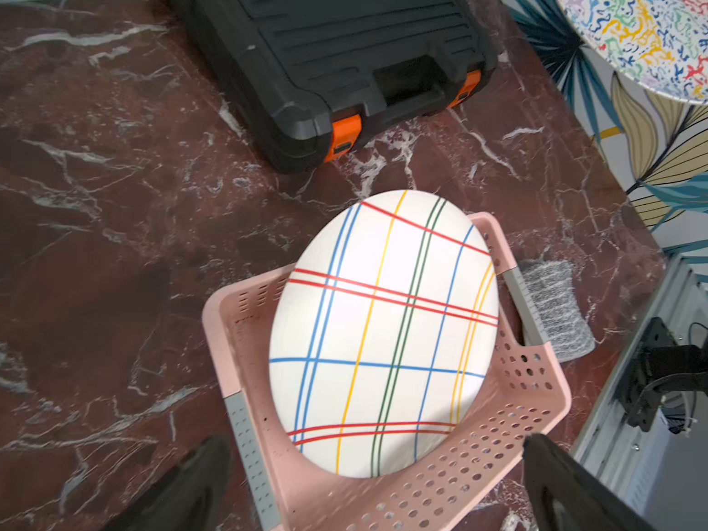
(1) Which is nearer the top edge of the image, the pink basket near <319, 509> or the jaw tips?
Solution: The jaw tips are closer to the top edge than the pink basket near <319, 509>.
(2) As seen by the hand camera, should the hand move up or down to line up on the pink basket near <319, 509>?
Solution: Shift down.
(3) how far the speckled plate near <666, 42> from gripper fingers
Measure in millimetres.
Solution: approx 389 mm
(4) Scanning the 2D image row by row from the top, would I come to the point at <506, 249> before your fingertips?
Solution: Yes.
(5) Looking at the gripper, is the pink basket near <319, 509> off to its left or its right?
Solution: left
